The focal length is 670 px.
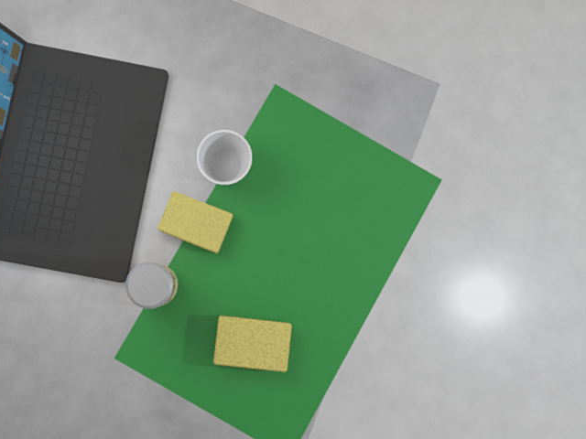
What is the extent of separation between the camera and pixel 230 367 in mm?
1058

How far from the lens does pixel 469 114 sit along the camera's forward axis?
5.996ft

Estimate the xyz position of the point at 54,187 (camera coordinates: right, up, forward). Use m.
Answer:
(-0.375, 0.050, 1.042)

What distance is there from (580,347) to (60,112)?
143.7 cm

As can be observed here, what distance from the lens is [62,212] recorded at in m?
1.040

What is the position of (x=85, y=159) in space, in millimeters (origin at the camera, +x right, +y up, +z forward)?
(-329, 95, 1051)

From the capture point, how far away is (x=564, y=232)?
182.5 cm

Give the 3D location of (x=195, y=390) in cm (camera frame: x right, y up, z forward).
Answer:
(-15.3, -26.8, 104.9)

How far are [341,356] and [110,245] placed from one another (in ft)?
1.330

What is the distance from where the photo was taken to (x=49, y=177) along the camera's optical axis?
104.3 centimetres

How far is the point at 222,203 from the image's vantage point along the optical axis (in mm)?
1080

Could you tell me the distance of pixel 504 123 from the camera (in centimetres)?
183.5

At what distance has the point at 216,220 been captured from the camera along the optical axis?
3.440 feet

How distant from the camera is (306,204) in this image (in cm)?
109.5

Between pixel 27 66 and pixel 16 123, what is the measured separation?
9.4 centimetres
